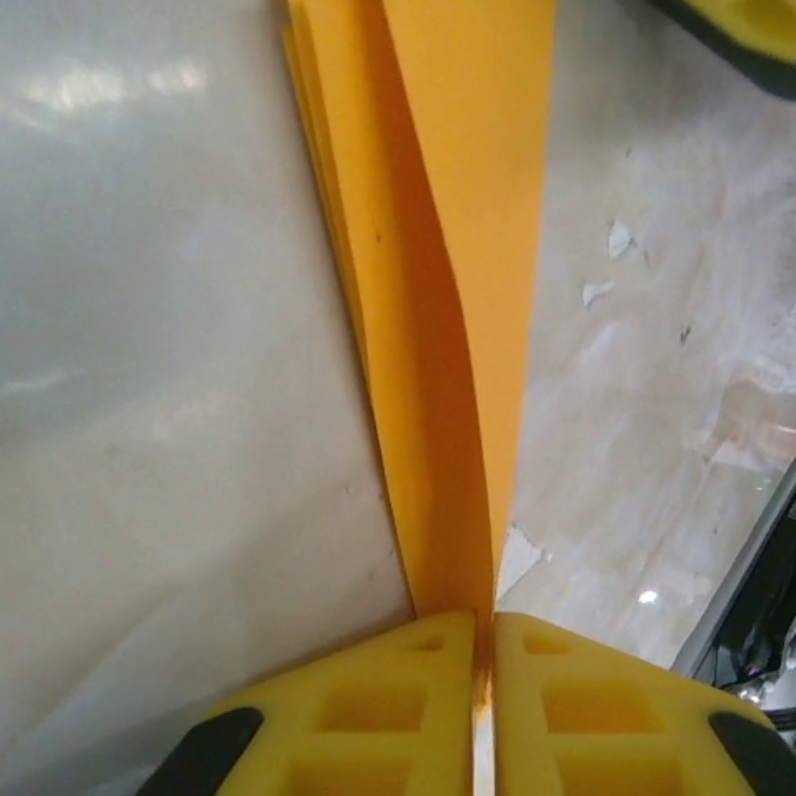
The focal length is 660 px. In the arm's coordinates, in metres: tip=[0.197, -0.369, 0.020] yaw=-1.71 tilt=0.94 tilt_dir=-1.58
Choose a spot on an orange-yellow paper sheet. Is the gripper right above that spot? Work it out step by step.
Orange-yellow paper sheet: at (420, 92)
Going straight down, the gripper lands at: (445, 624)
Error right in the picture: about -0.008 m
Error up in the picture: about 0.071 m
Picture right, in the arm's axes = (cos(yaw), sin(yaw)) = (cos(-1.71), sin(-1.71)) = (-0.139, -0.990)
Picture up, in the arm's axes = (-sin(yaw), cos(yaw)) = (0.990, -0.139)
Move = error right * picture right + error up * picture up = -0.008 * (-0.139, -0.990) + 0.071 * (0.990, -0.139) = (0.071, -0.002) m
Goal = tip + move = (0.197, -0.369) + (0.071, -0.002) = (0.268, -0.371) m
Length of the move = sqrt(0.071^2 + (-0.002)^2) = 0.071 m
Lined up (within 0.02 m)? 0.071 >= 0.02, so no
